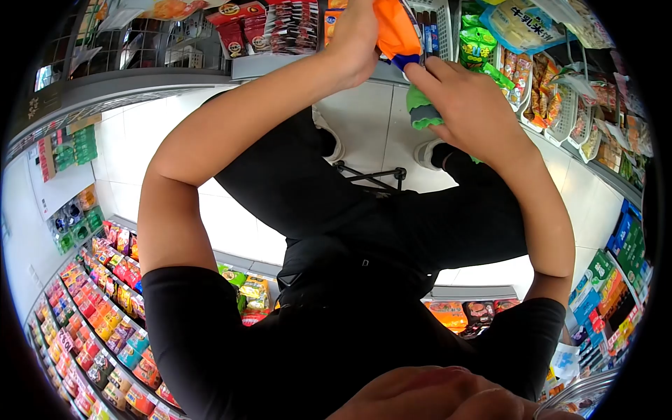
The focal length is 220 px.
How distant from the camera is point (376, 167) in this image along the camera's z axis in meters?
0.739

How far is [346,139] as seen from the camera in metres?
0.716

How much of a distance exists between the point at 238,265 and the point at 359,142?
81.5 centimetres

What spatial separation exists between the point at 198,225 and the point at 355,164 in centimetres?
61.9

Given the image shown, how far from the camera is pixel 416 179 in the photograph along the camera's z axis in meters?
0.705

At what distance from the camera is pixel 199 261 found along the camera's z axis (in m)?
0.175

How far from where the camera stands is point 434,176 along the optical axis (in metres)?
0.684

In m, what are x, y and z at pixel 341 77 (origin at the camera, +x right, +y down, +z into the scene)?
(0.011, -0.138, 0.190)

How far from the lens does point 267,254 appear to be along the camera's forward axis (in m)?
1.126

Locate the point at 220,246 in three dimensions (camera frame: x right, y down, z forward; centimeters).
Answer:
(-62.8, 19.3, 110.7)

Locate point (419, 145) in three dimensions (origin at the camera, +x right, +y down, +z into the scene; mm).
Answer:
(299, -224, 651)

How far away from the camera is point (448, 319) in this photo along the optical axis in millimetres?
757

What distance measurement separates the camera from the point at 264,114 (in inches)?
7.51

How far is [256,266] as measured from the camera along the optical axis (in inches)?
40.20
